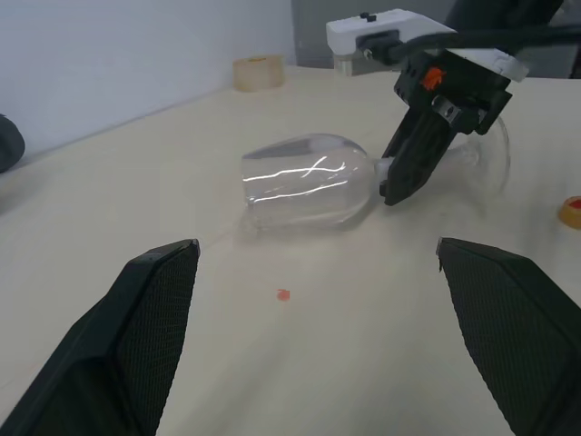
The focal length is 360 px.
Which is farther away in this picture, the red drop at [283, 293] or the surface at [348, 390]?
A: the red drop at [283, 293] B: the surface at [348, 390]
A: the red drop at [283, 293]
Which is farther away in this picture, the surface at [140, 292] or the surface at [574, 221]?
A: the surface at [140, 292] B: the surface at [574, 221]
B: the surface at [574, 221]
Distance between the surface at [2, 294] and the red drop at [283, 293] please
A: 383 mm B: 126 mm C: 220 mm
C: 220 mm
Compute the depth of the surface at [546, 227] in camera coordinates.
A: 178 mm B: 272 mm
B: 272 mm
how far away is the surface at [567, 258] from the camera in this shot
A: 665 mm B: 403 mm C: 244 mm
C: 244 mm
Using depth, how far is the surface at [567, 258] from the surface at [348, 390]?
A: 290 mm B: 185 mm
B: 185 mm
Along the viewing direction, how far away is the surface at [2, 294]?
A: 397 mm B: 271 mm C: 185 mm
B: 271 mm
